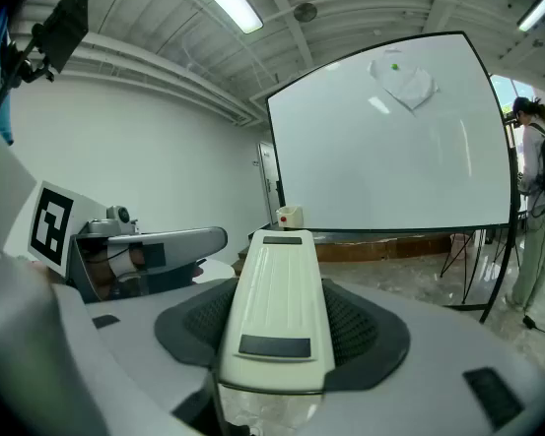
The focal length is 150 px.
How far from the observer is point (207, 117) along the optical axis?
80.57 inches

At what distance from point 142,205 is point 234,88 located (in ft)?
7.133

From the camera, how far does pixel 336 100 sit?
569mm

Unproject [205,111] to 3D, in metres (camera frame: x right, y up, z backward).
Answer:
(-1.123, 1.717, -1.993)

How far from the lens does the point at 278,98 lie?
2.526ft

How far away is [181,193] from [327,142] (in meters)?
1.783

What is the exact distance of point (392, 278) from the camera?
51.09 inches

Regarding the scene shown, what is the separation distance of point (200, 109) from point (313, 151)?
7.437 feet

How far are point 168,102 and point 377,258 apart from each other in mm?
3477

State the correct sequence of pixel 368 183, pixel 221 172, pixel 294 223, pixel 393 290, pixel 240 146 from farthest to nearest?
pixel 240 146 → pixel 221 172 → pixel 393 290 → pixel 294 223 → pixel 368 183

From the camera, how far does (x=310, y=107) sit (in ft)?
2.175

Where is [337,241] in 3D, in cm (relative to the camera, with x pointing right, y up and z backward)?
(88.8, -33.5, -194.4)

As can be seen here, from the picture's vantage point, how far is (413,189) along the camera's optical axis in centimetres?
47.3

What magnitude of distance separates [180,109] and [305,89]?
1945 mm

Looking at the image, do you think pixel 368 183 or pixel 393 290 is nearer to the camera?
pixel 368 183

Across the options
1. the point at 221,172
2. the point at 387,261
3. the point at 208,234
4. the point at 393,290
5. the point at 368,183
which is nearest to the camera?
the point at 208,234

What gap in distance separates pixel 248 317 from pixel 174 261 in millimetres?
78

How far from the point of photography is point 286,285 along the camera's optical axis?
86mm

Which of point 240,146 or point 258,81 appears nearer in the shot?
point 258,81

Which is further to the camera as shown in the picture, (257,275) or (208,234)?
(208,234)

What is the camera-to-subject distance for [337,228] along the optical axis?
0.757 meters

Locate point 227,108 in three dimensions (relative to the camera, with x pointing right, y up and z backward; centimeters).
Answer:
(-80.9, 187.4, -215.0)

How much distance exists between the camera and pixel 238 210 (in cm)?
265.0
